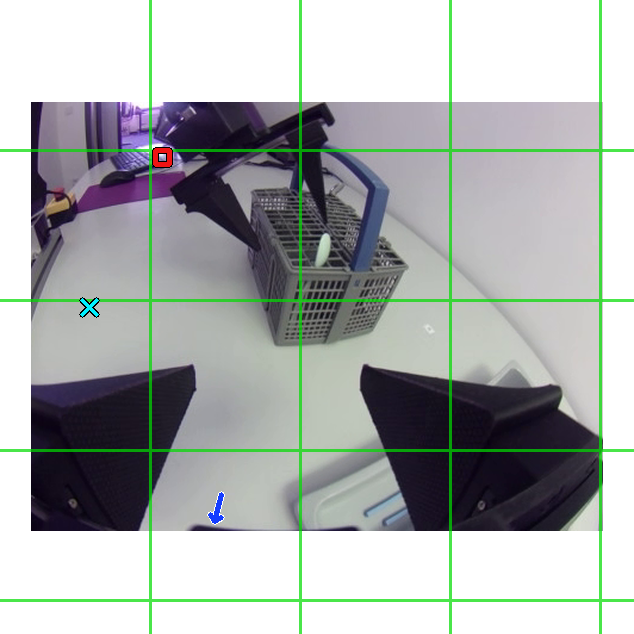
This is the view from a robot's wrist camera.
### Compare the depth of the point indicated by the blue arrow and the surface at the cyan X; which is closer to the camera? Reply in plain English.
Comparing the point indicated by the blue arrow with the surface at the cyan X, the nearer to the camera is the point indicated by the blue arrow.

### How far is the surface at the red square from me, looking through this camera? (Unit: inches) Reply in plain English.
From the viewpoint of this photo, the surface at the red square is 34.2 inches away.

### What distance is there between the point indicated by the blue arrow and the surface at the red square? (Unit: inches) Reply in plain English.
The straight-line distance between the point indicated by the blue arrow and the surface at the red square is 48.8 inches.

